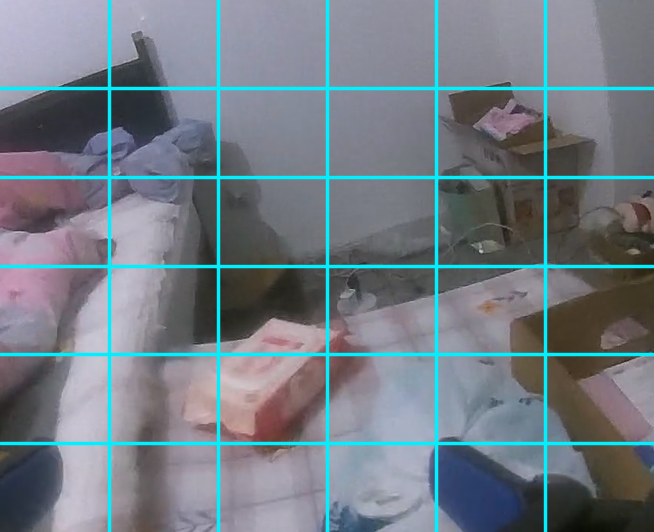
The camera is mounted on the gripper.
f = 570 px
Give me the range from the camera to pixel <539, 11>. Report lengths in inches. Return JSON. {"answer_in": 65.9}
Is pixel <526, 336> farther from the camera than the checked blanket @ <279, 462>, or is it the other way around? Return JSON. {"answer": "checked blanket @ <279, 462>"}
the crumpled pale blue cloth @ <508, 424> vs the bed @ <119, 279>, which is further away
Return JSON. {"answer": "bed"}
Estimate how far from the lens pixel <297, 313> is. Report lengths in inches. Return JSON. {"answer_in": 68.2}
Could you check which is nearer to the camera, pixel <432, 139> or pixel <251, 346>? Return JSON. {"answer": "pixel <251, 346>"}
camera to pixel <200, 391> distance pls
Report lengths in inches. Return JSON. {"answer_in": 23.8}
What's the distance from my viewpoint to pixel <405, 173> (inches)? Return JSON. {"answer_in": 83.7}
